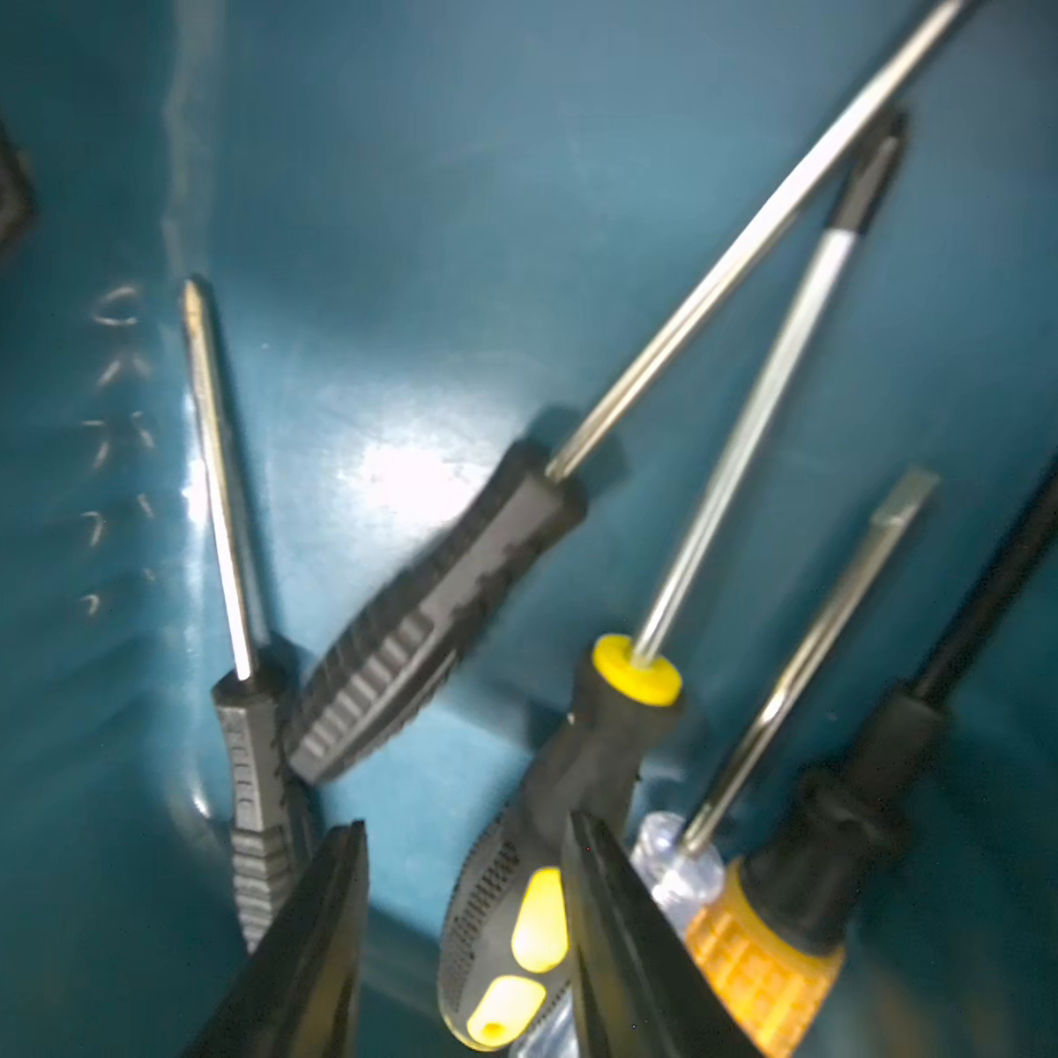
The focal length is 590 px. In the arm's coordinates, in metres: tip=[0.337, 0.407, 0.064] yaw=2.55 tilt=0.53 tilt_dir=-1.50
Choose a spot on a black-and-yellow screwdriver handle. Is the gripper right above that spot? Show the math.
Black-and-yellow screwdriver handle: at (536, 879)
Where the gripper would land: (505, 784)
Error right in the picture ≈ 0.008 m
Error up in the picture ≈ -0.014 m
Picture right, in the arm's axes = (cos(yaw), sin(yaw)) = (cos(2.55), sin(2.55)) = (-0.830, 0.558)
Picture up, in the arm's axes = (-sin(yaw), cos(yaw)) = (-0.558, -0.830)
Move = error right × picture right + error up × picture up = 0.008 × (-0.830, 0.558) + (-0.014) × (-0.558, -0.830) = (0.001, 0.016) m
Goal = tip + move = (0.337, 0.407) + (0.001, 0.016) = (0.338, 0.423) m
Length of the move = √(0.001² + 0.016²) = 0.016 m
Lined up (within 0.02 m)? 0.016 < 0.02, so yes
